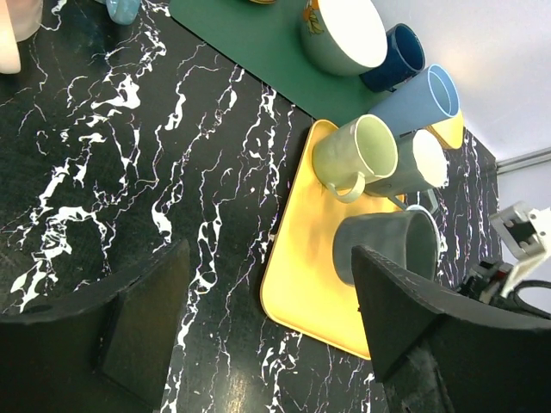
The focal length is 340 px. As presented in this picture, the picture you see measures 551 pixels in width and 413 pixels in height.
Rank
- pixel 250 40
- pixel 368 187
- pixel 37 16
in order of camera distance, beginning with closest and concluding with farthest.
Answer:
pixel 37 16, pixel 250 40, pixel 368 187

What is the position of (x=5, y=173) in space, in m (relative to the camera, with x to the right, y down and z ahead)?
(-0.225, -0.030, 0.275)

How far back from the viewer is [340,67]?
19.87 inches

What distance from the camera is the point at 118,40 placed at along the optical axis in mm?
357

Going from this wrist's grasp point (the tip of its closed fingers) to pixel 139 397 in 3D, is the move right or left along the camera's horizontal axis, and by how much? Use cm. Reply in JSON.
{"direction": "left", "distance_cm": 3.7}

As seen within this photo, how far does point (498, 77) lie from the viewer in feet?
2.356

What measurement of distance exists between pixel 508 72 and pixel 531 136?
0.237 m

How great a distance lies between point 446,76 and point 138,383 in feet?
1.934

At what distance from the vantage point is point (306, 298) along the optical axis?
0.425 meters

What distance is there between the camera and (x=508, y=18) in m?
0.607

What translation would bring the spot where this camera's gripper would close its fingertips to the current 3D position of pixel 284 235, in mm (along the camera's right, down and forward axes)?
(12, 13, 277)

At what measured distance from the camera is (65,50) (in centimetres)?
32.3

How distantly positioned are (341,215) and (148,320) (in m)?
0.421

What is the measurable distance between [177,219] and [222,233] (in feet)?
0.175

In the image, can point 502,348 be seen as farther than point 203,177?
No

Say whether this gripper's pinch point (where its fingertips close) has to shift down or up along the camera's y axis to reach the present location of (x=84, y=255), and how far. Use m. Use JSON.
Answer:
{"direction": "down", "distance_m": 0.021}

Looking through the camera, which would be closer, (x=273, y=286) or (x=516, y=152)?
(x=273, y=286)

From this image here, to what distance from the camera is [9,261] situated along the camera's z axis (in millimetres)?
264

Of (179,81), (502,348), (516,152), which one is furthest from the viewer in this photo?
(516,152)

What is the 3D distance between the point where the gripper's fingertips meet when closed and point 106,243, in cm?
22.3

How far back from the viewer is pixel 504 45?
0.652 m

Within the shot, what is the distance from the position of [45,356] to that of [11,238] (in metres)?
0.276

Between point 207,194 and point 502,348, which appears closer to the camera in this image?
point 502,348

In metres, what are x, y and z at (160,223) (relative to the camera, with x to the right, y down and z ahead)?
(-0.118, 0.014, 0.342)

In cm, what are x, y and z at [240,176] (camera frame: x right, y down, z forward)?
(-4.4, -4.0, 41.1)

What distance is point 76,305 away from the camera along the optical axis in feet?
0.255

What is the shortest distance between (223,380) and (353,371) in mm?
195
